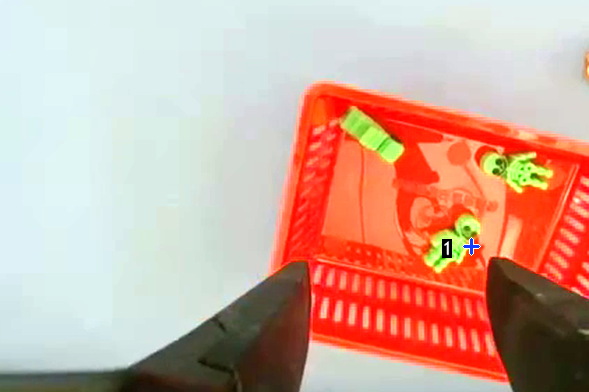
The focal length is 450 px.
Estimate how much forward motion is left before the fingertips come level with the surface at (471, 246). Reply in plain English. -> Estimated 12.4 cm.
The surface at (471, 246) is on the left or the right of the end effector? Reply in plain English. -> Pretty sure it's right.
